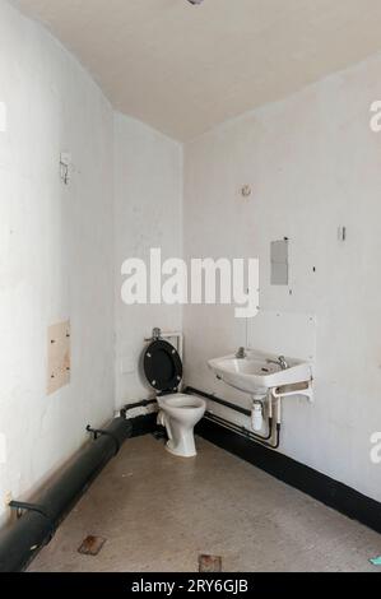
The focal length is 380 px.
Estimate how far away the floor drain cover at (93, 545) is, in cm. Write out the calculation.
Edges: (97, 535), (85, 555)
Physical span ≈ 10.8 cm
Span in the image = √((97 − 85)² + (555 − 535)²) = 23 px
Distance from the camera = focal length × physical span ÷ span in the image = 380 × 10.8 ÷ 23 = 178.4 cm
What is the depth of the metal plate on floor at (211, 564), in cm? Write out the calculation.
Edges: (198, 563), (222, 563)
Physical span ≈ 10.8 cm
Span in the image = 222 − 198 = 24 px
Distance from the camera = focal length × physical span ÷ span in the image = 380 × 10.8 ÷ 24 = 171.0 cm
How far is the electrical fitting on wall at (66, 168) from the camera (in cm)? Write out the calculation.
Edges: (65, 152), (64, 184)
Physical span ≈ 17.4 cm
Span in the image = √((65 − 64)² + (184 − 152)²) = 32 px
Distance from the camera = focal length × physical span ÷ span in the image = 380 × 17.4 ÷ 32 = 206.6 cm
